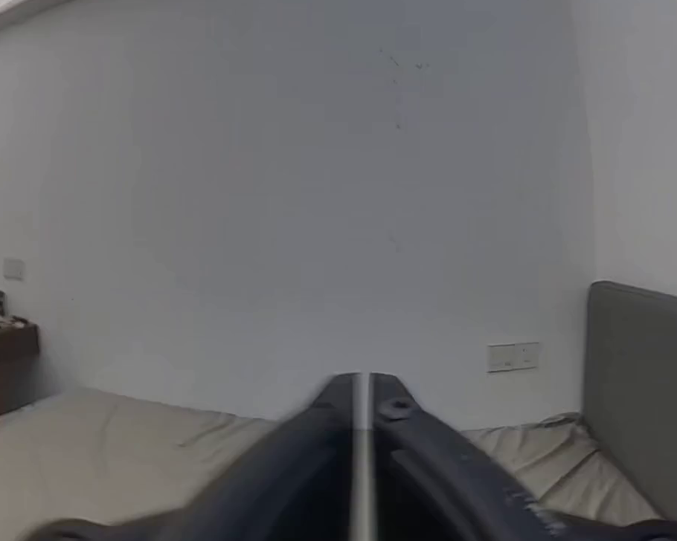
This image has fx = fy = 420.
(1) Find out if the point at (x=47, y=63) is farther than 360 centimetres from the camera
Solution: no
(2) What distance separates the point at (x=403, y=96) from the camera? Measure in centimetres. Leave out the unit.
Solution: 132.3
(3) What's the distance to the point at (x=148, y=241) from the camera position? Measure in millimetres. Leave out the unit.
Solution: 1528
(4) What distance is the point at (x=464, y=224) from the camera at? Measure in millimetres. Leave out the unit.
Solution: 1317
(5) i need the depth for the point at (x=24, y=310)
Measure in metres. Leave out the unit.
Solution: 1.703
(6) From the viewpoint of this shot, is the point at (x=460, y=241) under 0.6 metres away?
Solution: no
